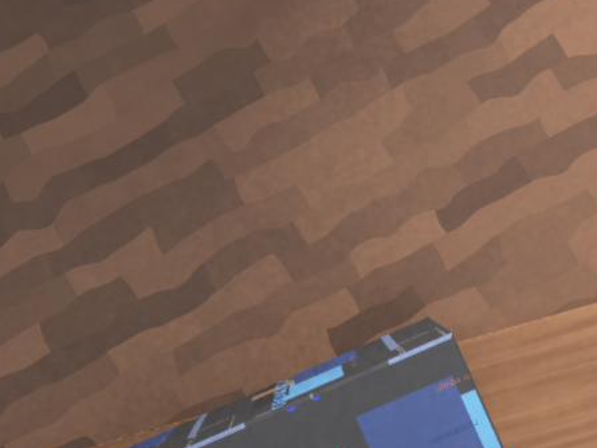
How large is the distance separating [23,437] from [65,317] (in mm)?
38

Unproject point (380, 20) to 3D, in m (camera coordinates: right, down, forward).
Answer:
(0.024, -0.061, 0.157)

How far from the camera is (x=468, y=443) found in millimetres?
126

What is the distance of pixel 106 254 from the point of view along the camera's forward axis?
0.513 ft

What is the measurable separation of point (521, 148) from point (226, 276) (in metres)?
0.095

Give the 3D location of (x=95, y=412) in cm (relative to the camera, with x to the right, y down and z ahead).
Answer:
(-6.1, 5.7, 15.5)

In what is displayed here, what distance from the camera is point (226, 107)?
157 millimetres

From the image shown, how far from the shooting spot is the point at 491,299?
0.507 feet

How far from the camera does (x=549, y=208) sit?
0.508 ft

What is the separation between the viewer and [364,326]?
0.155 m

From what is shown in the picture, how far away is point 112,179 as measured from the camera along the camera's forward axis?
6.18 inches

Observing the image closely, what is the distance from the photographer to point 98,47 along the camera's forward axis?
15.8cm

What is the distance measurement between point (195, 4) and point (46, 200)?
0.245ft

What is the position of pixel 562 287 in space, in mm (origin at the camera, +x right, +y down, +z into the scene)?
(78, 19, 154)

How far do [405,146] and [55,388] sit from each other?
128 millimetres

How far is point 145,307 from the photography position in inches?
6.13
